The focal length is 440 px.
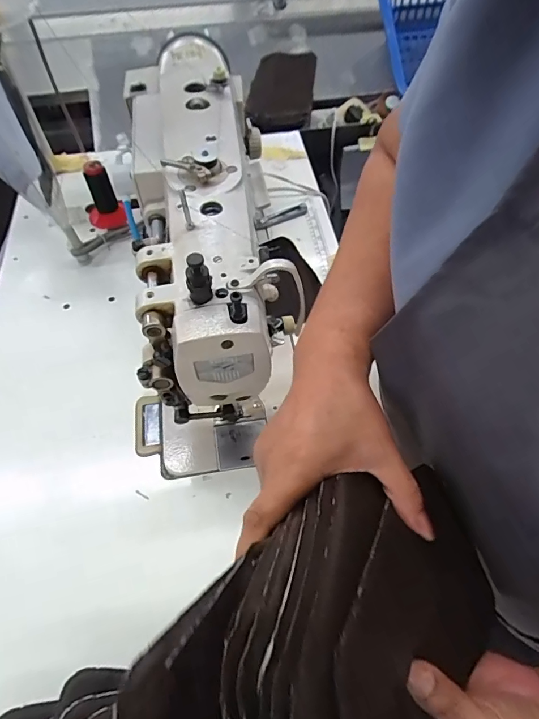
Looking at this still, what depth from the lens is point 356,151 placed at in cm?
94.1

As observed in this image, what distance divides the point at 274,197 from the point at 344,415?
58.5 centimetres

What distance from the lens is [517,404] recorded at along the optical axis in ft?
0.677

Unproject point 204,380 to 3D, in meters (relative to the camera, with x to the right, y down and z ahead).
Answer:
(-0.057, 0.018, 0.383)

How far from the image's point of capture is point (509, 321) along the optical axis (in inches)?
8.01

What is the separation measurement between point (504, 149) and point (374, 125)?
823 mm

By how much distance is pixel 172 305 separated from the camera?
365 millimetres

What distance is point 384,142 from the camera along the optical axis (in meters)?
0.359

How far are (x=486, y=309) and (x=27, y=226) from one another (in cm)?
73.2

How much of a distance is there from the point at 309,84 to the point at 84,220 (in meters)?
0.626

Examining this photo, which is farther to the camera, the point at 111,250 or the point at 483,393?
the point at 111,250

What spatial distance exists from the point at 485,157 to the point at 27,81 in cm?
108.1

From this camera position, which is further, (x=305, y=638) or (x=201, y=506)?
(x=201, y=506)

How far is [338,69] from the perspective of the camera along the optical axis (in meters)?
1.036

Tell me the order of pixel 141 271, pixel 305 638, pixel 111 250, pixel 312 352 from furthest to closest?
1. pixel 111 250
2. pixel 141 271
3. pixel 312 352
4. pixel 305 638

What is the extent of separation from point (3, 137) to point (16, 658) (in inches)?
26.25

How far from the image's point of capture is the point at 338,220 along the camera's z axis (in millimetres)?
1065

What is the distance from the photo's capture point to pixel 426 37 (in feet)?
3.574

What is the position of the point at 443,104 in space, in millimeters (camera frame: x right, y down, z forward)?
(80, -117, 202)

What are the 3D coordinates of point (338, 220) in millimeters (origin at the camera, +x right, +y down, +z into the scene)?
(167, -337, 1065)

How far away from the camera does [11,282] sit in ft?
2.180

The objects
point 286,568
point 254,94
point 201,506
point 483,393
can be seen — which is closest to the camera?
point 286,568

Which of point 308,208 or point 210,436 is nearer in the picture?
point 210,436
